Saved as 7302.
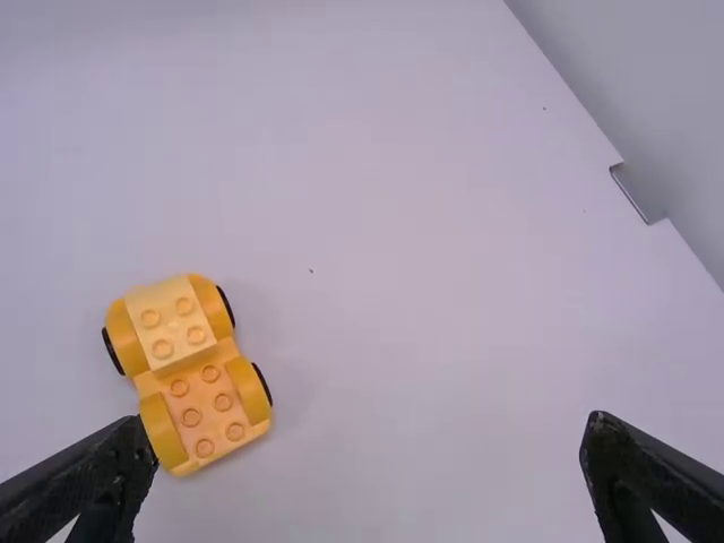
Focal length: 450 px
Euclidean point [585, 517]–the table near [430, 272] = 18.1 centimetres
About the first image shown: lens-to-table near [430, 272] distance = 31.0 centimetres
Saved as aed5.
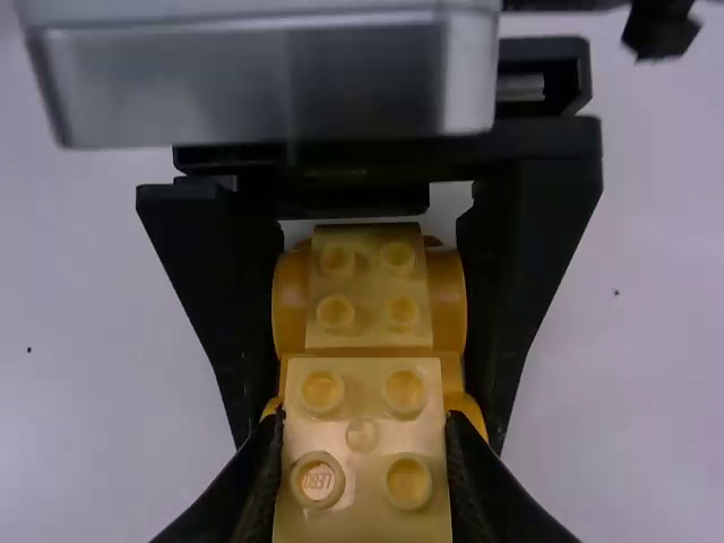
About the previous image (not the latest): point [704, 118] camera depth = 38.0 centimetres
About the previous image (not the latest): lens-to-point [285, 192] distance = 30.3 centimetres
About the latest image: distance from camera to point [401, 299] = 11.1 centimetres
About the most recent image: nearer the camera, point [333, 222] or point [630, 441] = Point [630, 441]
